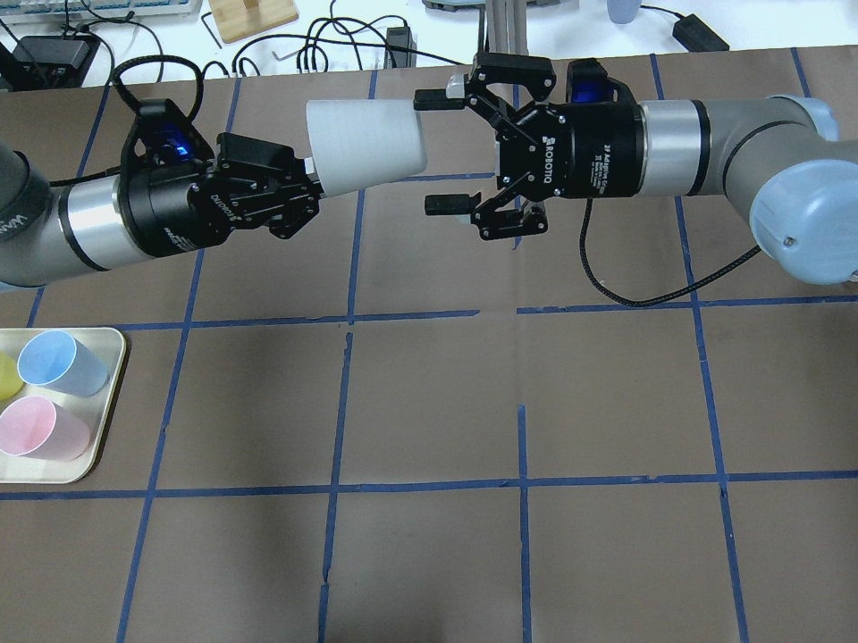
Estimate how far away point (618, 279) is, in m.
0.899
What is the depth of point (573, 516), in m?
0.767
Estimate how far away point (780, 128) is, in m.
0.439
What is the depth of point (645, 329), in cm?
86.3
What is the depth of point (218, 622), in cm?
73.7
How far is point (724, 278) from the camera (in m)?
0.890
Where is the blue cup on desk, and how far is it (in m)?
(621, 12), 1.187 m
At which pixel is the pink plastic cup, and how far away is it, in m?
(29, 425), 0.813 m
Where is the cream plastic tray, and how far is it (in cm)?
(109, 344), 89.6 cm
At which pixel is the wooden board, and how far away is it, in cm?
(235, 20), 126.2 cm
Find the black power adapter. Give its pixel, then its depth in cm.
(696, 36), 115.3 cm
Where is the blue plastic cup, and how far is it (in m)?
(54, 358), 0.849 m
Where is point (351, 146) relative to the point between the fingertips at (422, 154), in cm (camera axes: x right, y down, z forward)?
-5.1, 0.0, -2.2
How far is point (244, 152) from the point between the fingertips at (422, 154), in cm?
13.9
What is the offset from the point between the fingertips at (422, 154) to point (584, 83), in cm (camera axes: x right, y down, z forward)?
13.4, -7.0, 3.3
